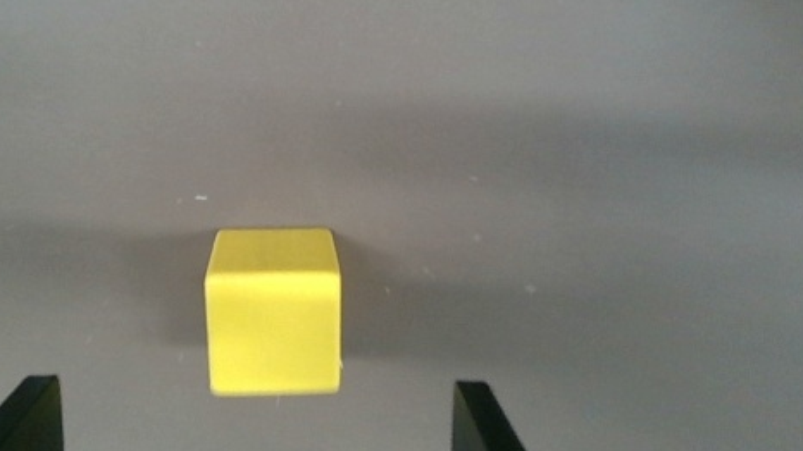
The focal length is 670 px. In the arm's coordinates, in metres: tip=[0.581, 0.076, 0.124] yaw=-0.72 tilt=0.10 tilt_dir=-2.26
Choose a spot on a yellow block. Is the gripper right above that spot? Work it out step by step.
Yellow block: at (274, 279)
Going straight down, the gripper lands at: (275, 263)
Gap right in the image ~ 0.000 m
Gap up in the image ~ -0.003 m
Image right, in the arm's axes = (cos(yaw), sin(yaw)) = (cos(-0.72), sin(-0.72)) = (0.752, -0.659)
Image up, in the arm's axes = (-sin(yaw), cos(yaw)) = (0.659, 0.752)
Move = gap right * image right + gap up * image up = 0.000 * (0.752, -0.659) + (-0.003) * (0.659, 0.752) = (-0.002, -0.002) m
New position = tip + move = (0.581, 0.076) + (-0.002, -0.002) = (0.579, 0.074) m
Distance to move = sqrt((-0.002)**2 + (-0.002)**2) = 0.003 m
Lined up (within 0.02 m)? 0.003 < 0.02, so yes
